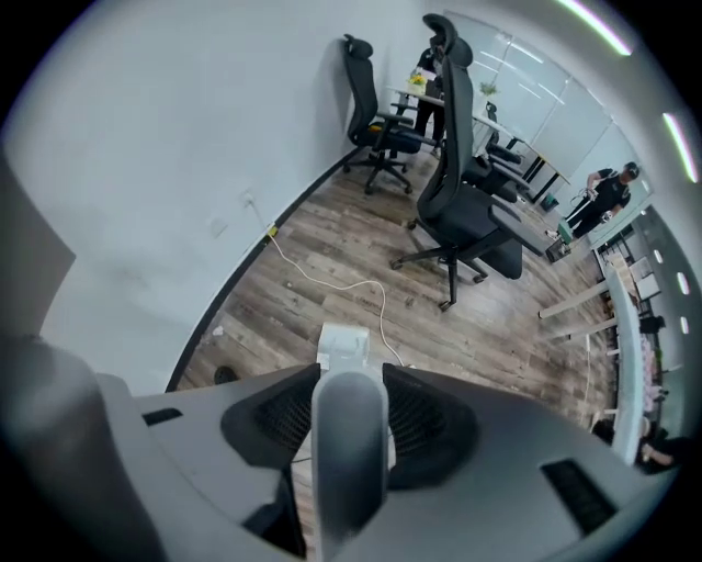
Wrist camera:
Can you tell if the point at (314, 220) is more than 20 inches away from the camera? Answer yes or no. yes
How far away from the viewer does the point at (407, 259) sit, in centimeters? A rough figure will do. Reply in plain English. From the viewpoint of this photo, the point at (407, 259) is 92 centimeters away.
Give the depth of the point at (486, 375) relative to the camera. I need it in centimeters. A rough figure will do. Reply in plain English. The point at (486, 375) appears at a camera distance of 75 centimeters.
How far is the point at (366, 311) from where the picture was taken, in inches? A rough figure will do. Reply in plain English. Seen from the camera, the point at (366, 311) lies at a depth of 35 inches.
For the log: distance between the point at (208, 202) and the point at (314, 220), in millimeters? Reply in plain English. The actual distance between the point at (208, 202) and the point at (314, 220) is close to 681 millimeters.
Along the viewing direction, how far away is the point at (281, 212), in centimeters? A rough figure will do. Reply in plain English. The point at (281, 212) appears at a camera distance of 102 centimeters.
